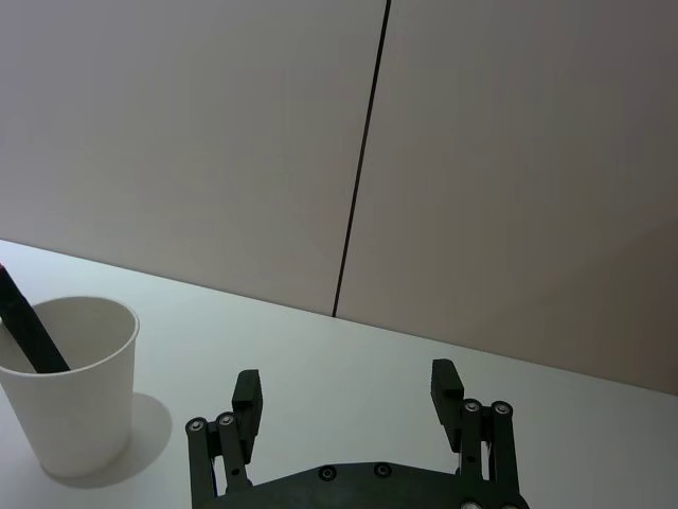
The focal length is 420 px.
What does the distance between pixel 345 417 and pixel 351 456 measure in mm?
41

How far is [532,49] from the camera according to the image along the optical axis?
360 mm

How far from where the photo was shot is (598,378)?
0.491m

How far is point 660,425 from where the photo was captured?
17.19 inches

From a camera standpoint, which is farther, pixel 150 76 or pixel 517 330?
pixel 517 330

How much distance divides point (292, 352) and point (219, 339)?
8.3cm

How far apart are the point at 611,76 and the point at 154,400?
495 mm

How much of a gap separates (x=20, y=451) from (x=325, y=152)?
372 mm

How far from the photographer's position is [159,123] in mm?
467

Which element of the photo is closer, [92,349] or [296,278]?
[92,349]

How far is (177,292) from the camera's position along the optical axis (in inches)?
20.96

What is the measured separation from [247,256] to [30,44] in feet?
1.079

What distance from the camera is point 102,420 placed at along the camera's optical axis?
286 millimetres

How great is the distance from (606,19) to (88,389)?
475 millimetres

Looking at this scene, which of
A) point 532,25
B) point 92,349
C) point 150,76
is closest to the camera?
point 92,349

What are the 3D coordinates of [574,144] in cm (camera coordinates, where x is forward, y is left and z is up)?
(38.5, -22.1, 10.3)

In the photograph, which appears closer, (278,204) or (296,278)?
(278,204)

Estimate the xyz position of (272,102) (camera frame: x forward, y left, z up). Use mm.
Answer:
(433, 66, 159)

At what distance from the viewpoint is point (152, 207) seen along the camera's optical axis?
0.516 meters

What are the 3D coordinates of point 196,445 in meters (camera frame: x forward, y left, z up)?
(0.141, 0.048, -0.065)

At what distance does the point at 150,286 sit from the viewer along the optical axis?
535 mm

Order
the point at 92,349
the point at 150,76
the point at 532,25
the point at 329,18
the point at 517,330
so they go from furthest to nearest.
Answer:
the point at 517,330 > the point at 150,76 > the point at 329,18 > the point at 532,25 > the point at 92,349

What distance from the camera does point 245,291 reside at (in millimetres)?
543
